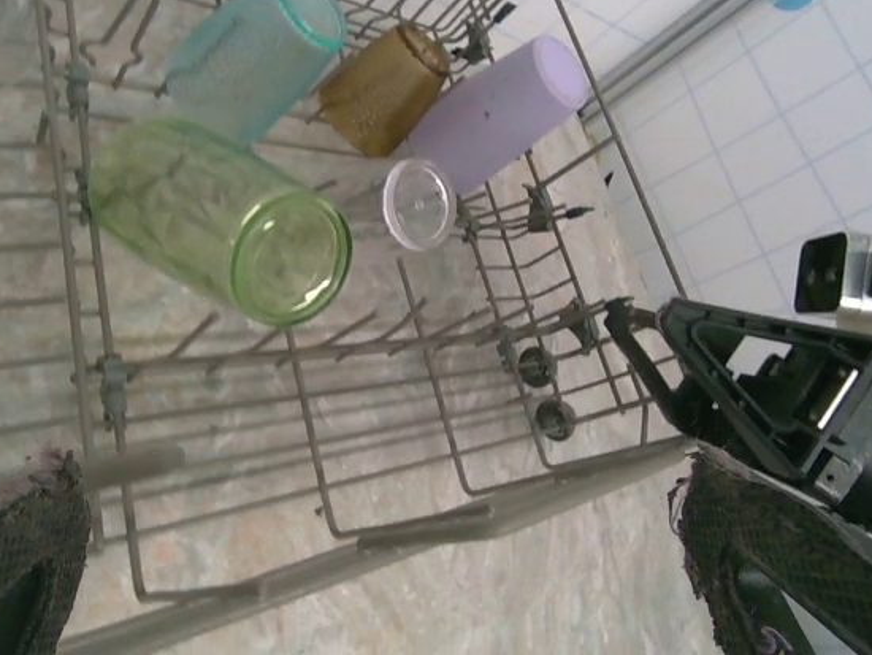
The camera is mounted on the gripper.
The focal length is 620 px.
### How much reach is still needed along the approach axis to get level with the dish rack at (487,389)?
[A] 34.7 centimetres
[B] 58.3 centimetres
A

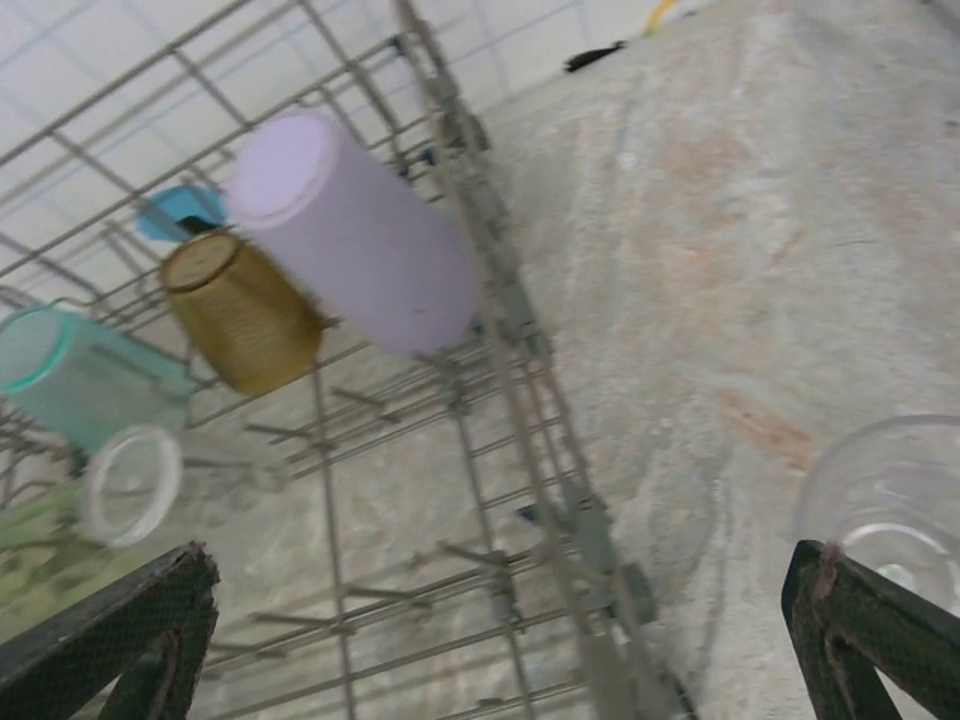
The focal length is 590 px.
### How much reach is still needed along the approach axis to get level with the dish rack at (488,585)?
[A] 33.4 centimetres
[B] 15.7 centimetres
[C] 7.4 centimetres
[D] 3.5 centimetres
B

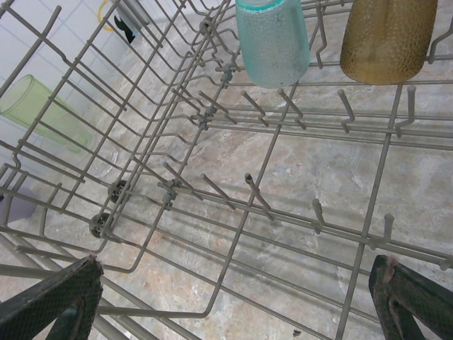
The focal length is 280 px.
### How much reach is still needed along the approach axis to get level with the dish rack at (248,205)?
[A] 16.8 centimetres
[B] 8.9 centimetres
A

